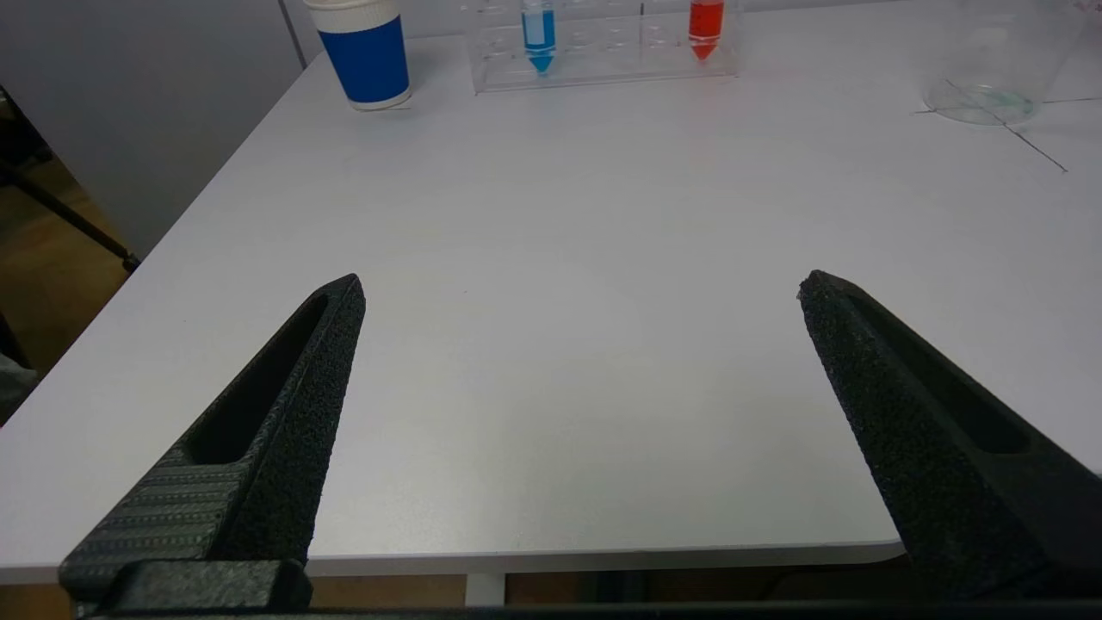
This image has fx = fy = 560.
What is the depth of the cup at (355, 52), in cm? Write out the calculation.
Actual span ≈ 6.5 cm
Edges: (329, 56), (403, 45)
Apparent span = √((403 - 329)² + (56 - 45)²) = 75 px
Distance = focal length · actual span / apparent span = 560 · 6.5 / 75 = 48.5 cm
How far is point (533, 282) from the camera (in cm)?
33.1
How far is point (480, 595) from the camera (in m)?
0.229
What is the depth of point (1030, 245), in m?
0.321
